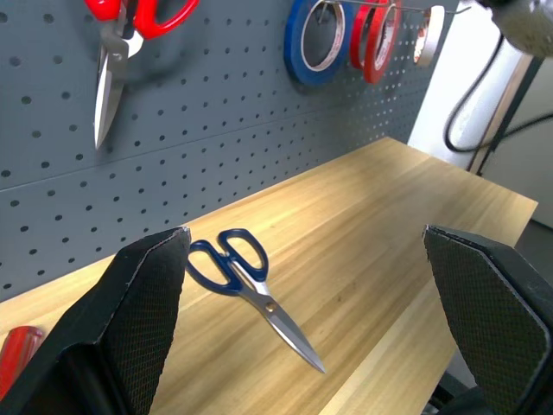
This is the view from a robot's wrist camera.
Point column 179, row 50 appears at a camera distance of 11.2 inches.
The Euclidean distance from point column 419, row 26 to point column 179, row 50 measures 18.9 inches.
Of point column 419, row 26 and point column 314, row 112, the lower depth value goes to point column 314, row 112.
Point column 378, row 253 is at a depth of 15.5 inches.
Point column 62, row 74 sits 9.1 inches from the camera.
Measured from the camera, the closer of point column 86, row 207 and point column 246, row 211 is point column 86, row 207.
